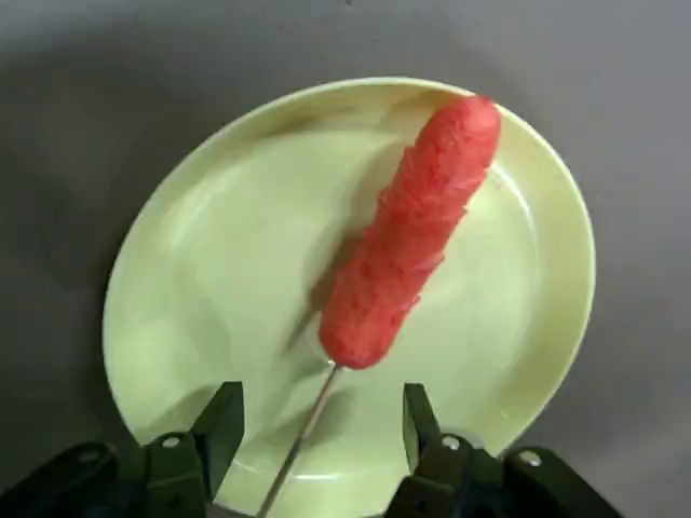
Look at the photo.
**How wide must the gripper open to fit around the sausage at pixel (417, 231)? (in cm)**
2.3 cm

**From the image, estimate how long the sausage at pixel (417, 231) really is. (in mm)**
91 mm

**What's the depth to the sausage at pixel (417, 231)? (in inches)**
4.8 in

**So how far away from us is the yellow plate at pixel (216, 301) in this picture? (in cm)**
14.5 cm

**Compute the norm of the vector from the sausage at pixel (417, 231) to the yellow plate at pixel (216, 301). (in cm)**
7.3 cm

